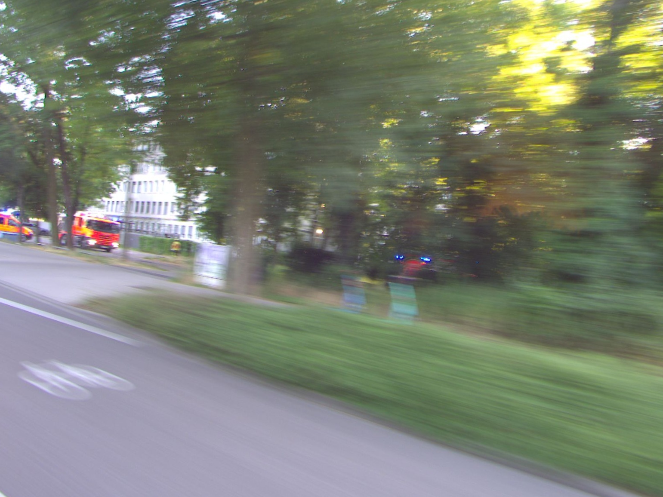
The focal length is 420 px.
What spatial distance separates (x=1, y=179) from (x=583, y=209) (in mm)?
27932

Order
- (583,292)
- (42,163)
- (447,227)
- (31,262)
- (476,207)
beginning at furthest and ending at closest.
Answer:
(42,163), (476,207), (31,262), (447,227), (583,292)

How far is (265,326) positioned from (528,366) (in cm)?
328

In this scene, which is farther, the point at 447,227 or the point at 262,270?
the point at 447,227

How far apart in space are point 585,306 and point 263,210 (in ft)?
30.5

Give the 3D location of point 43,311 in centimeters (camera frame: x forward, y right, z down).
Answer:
(779, -546, 114)

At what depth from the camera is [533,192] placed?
14.1 m

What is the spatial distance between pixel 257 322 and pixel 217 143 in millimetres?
3885

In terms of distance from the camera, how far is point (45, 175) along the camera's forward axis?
2857 cm

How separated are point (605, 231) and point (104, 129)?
37.5 ft

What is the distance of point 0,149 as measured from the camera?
65.4 feet

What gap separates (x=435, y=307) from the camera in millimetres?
11259

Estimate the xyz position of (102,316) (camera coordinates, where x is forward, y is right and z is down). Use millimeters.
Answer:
(7553, -4182, 1186)

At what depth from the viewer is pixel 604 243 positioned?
34.9ft

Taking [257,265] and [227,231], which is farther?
[227,231]

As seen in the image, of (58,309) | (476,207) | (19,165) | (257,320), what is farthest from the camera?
(19,165)

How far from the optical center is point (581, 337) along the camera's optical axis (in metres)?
9.13

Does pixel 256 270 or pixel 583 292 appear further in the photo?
pixel 256 270

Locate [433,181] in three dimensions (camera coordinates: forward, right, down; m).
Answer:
(13.88, 3.26, -2.08)

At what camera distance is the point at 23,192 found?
26.6 m

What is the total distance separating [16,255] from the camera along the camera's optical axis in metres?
18.2

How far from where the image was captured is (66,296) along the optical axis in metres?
9.55

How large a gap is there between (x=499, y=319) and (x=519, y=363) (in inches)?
216
